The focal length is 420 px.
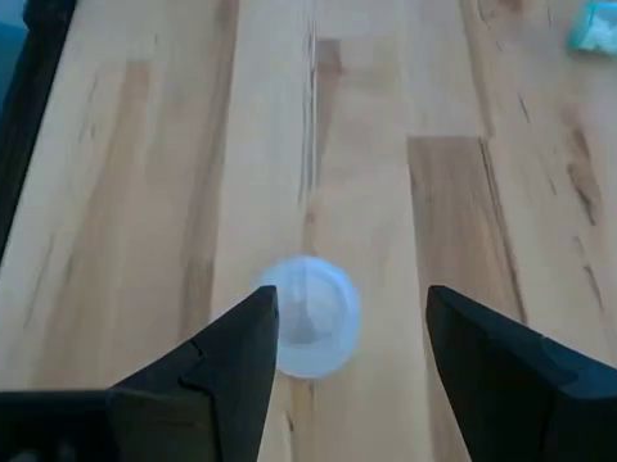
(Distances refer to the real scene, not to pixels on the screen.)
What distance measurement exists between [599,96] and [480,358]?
196 mm

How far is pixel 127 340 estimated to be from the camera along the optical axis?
17.2 centimetres

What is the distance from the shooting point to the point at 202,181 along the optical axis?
197 mm

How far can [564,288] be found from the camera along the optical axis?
172mm

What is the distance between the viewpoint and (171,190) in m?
0.196

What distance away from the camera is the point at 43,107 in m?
0.215

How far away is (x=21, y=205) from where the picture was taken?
196mm

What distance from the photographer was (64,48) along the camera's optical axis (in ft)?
0.757

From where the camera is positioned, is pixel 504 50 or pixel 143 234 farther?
pixel 504 50

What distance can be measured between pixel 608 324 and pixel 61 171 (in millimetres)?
254

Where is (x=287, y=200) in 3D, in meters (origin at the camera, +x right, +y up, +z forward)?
(-0.010, 0.014, 0.192)

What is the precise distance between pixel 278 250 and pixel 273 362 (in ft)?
0.295

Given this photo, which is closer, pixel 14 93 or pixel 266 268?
pixel 266 268

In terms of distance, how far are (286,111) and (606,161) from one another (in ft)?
0.512

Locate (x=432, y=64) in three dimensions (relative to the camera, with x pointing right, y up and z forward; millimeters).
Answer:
(65, 87, 217)

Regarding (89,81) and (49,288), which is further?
(89,81)

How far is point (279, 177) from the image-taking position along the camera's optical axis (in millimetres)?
196
